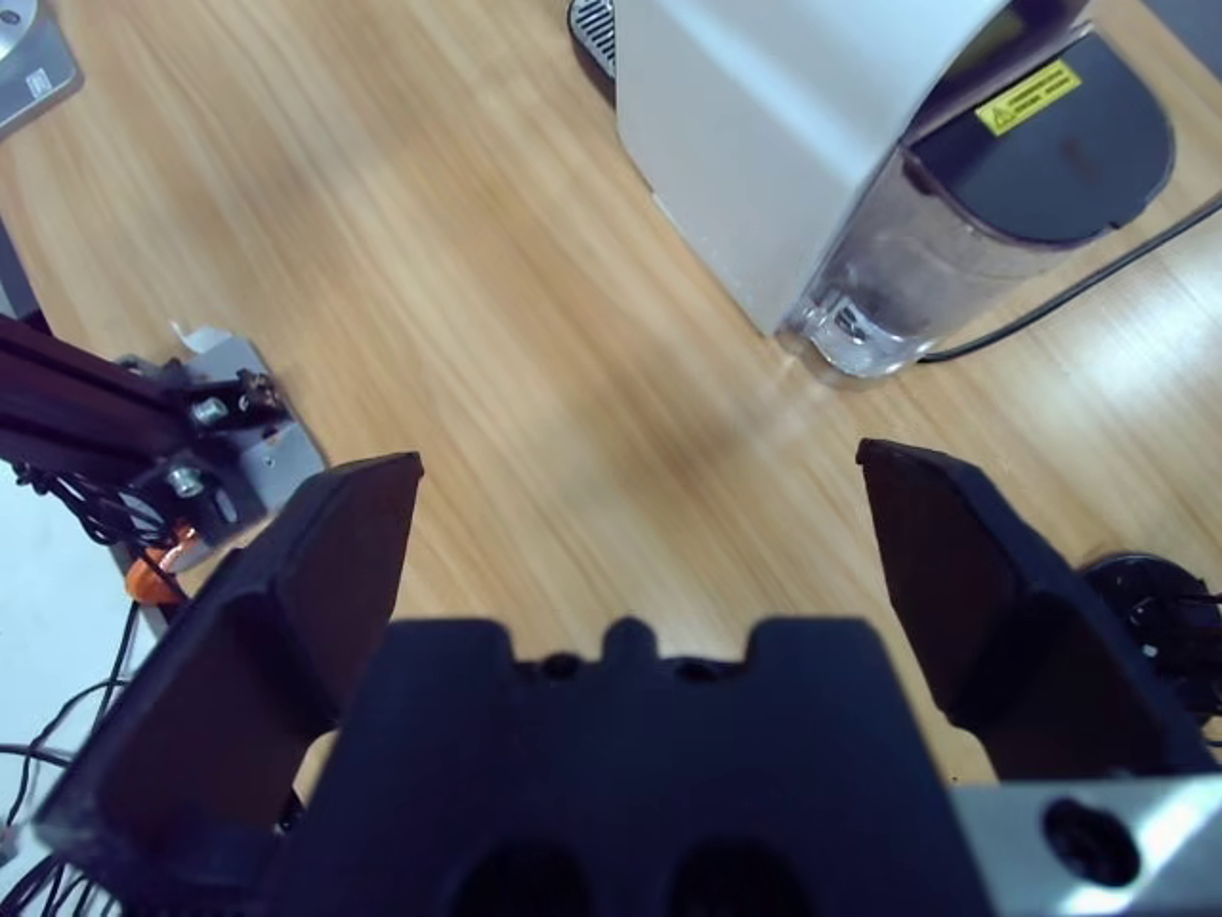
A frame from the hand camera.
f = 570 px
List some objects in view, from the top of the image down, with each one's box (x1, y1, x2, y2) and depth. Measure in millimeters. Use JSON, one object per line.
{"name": "white coffee machine", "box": [569, 0, 1174, 376], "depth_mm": 218}
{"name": "gray metal device", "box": [185, 336, 327, 514], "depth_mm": 336}
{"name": "black round base", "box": [1081, 554, 1222, 722], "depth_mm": 325}

